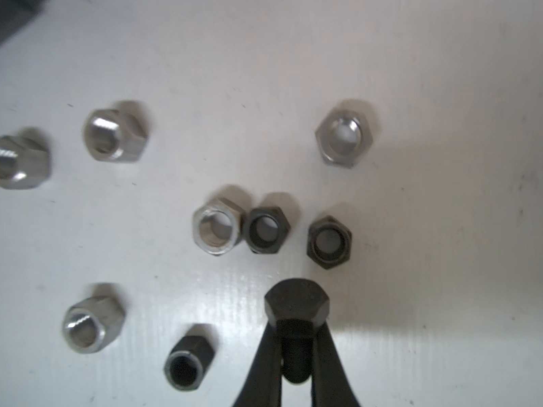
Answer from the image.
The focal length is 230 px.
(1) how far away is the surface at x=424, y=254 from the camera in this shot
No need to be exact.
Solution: The surface at x=424, y=254 sits about 11 centimetres away.
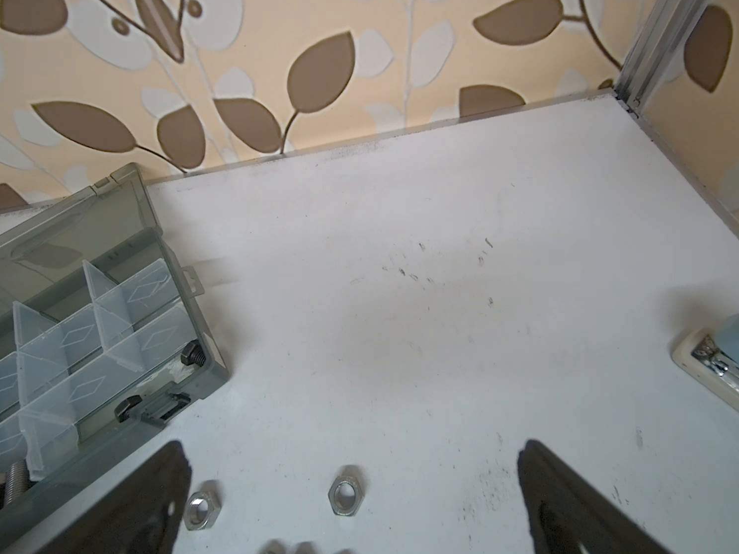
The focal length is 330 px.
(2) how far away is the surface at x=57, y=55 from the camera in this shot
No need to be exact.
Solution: The surface at x=57, y=55 sits about 38 centimetres away.
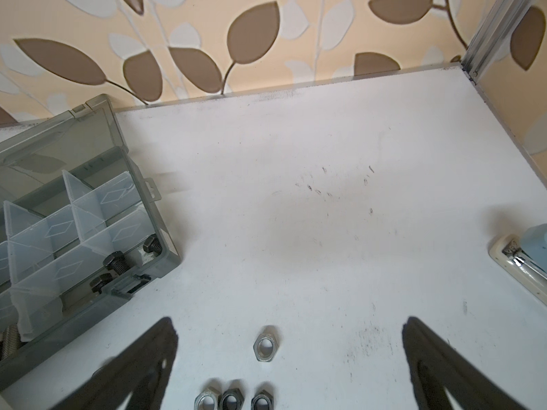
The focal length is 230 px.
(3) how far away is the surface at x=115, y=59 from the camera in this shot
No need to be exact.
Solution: The surface at x=115, y=59 sits about 43 centimetres away.
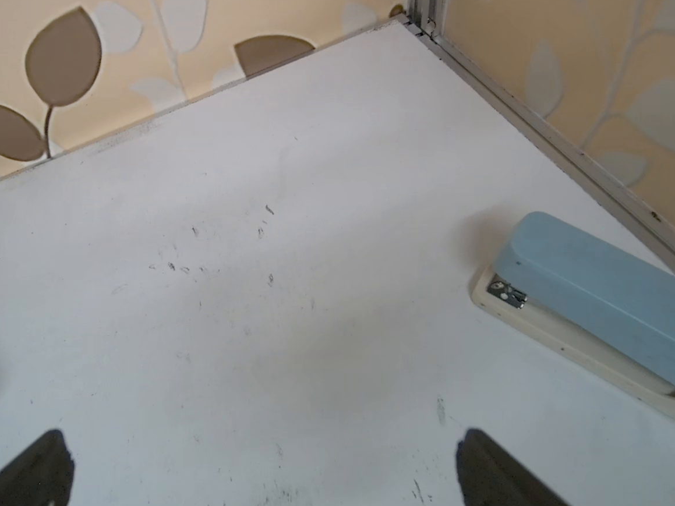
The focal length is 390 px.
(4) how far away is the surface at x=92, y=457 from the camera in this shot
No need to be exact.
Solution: The surface at x=92, y=457 sits about 25 centimetres away.
